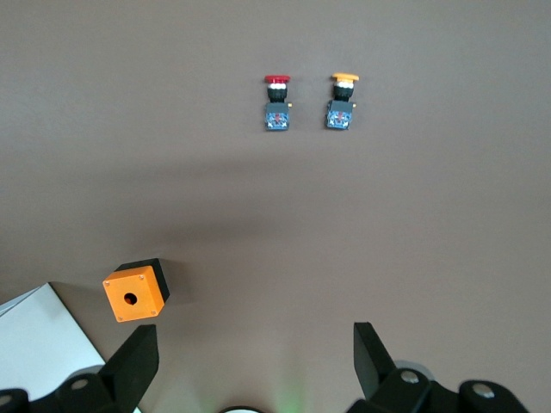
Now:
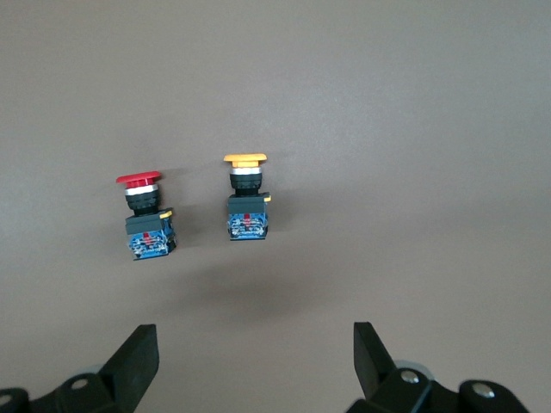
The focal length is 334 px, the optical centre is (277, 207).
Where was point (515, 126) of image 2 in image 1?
[516, 85]
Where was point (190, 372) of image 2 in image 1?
[280, 209]
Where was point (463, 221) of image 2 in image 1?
[468, 142]
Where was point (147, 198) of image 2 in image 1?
[281, 92]
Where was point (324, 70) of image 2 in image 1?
[404, 27]
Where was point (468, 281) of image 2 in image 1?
[462, 181]
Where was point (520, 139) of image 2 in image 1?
[517, 95]
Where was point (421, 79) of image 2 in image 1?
[464, 44]
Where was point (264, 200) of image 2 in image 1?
[353, 106]
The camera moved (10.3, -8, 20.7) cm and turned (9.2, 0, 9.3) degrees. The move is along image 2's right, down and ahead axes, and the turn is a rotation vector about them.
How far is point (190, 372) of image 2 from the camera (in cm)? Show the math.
In image 1: (280, 209)
Lens distortion: small
Corrected for the turn = (280, 209) rotated by (-9.2, 0, -9.3) degrees = (285, 262)
Disparity in y = 262 - 372 = -110 px
Pixels from centre = 262 - 207 = 55 px
Depth = (focal length * move down - pixels from centre * move ahead) / disparity = (334 * (-8) - 55 * 20.7) / (-110) = (-2672 - 1138.5) / (-110) = -3810.5 / (-110) = 34.6 cm
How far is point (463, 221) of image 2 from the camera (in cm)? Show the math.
In image 1: (468, 142)
Lens distortion: small
Corrected for the turn = (468, 142) rotated by (-9.2, 0, -9.3) degrees = (455, 167)
Disparity in y = 167 - 221 = -54 px
Pixels from centre = 167 - 207 = -40 px
Depth = (focal length * move down - pixels from centre * move ahead) / disparity = (334 * (-8) - (-40) * 20.7) / (-54) = (-2672 - (-828)) / (-54) = -1844 / (-54) = 34.1 cm
